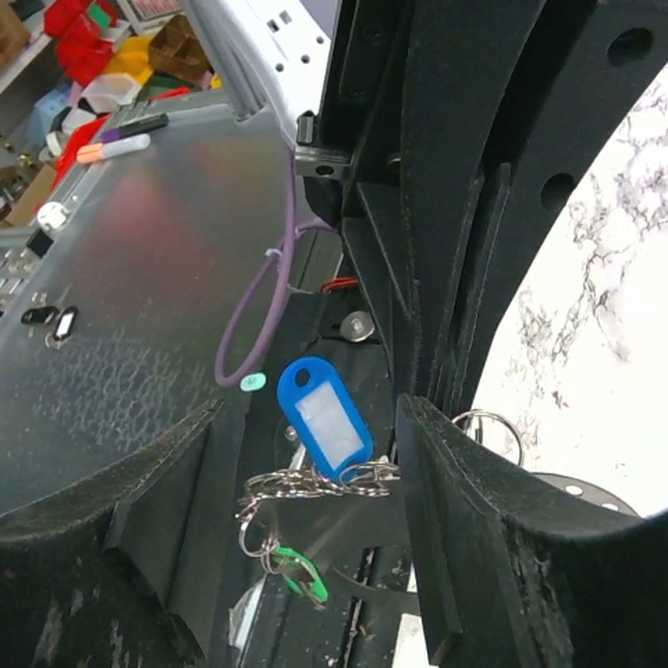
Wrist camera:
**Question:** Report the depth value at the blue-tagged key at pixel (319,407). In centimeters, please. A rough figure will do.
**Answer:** 18

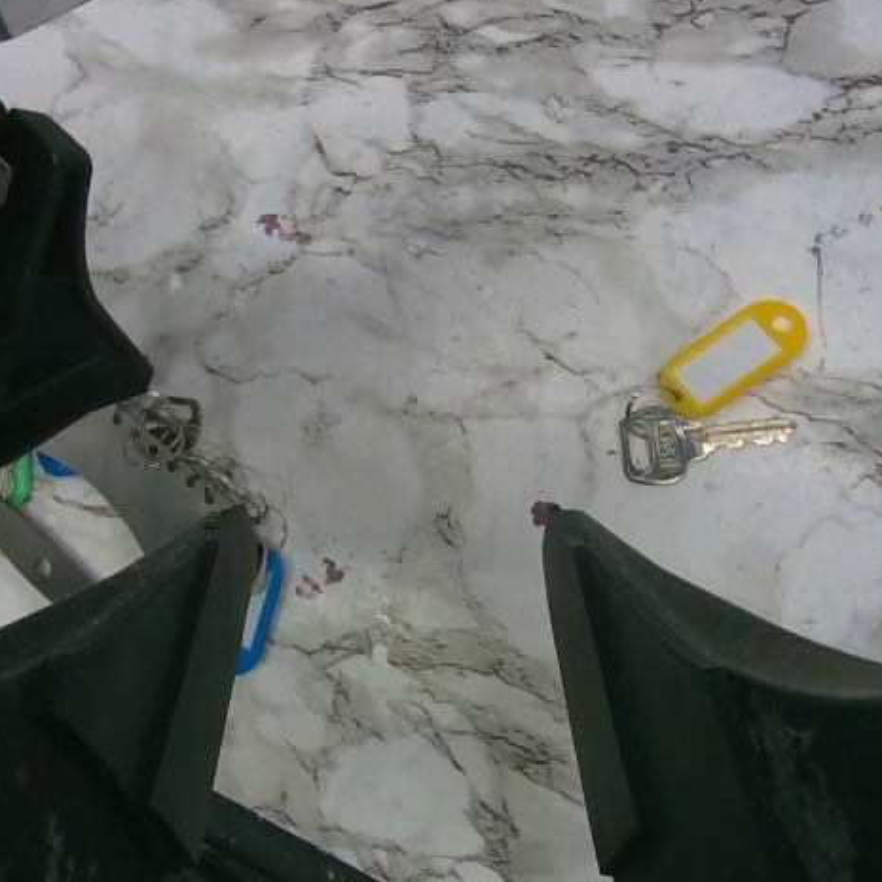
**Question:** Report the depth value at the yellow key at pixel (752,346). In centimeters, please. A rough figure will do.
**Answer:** 23

